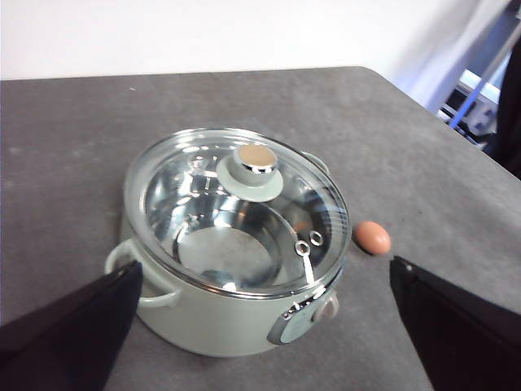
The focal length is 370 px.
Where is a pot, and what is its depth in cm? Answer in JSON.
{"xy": [221, 327], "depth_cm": 33.8}
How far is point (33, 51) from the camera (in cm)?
65.8
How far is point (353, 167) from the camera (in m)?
0.749
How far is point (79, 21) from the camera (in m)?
0.665
